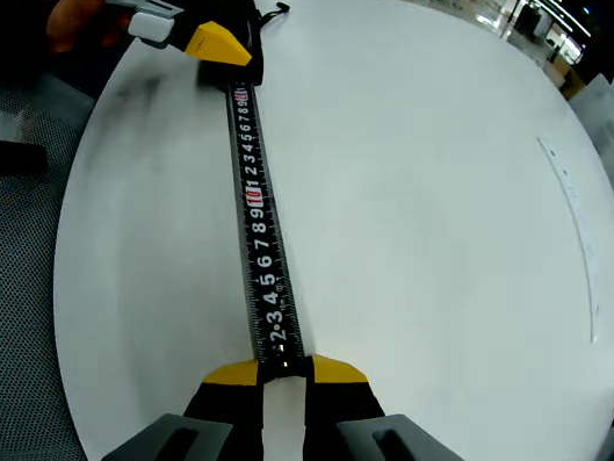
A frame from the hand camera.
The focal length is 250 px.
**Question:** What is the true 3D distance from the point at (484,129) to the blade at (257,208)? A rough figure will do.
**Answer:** 0.24 meters

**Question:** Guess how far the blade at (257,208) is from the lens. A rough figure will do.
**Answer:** 0.13 meters

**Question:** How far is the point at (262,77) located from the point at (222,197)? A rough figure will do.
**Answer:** 0.12 meters

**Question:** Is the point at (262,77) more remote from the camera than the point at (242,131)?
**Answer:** yes

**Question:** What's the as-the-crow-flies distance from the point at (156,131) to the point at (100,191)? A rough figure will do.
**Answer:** 0.07 meters

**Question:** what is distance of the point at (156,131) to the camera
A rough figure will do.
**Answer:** 0.18 meters

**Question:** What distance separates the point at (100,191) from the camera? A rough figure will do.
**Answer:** 0.16 meters

